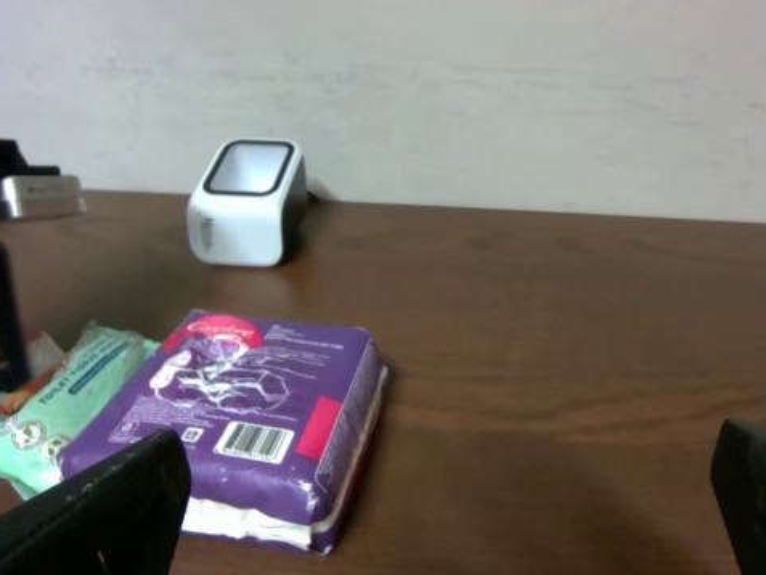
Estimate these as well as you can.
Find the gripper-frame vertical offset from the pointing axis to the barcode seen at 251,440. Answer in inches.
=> down: 3.6 inches
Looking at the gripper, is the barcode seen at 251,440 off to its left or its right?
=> left
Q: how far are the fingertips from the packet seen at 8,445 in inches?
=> 10.6 inches
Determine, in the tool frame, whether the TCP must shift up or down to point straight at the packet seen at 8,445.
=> down
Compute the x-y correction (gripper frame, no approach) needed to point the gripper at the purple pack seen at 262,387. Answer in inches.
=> left: 3.6 inches and down: 3.4 inches
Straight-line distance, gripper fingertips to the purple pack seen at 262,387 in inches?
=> 7.5 inches
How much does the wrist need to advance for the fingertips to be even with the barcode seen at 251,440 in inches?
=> 4.4 inches
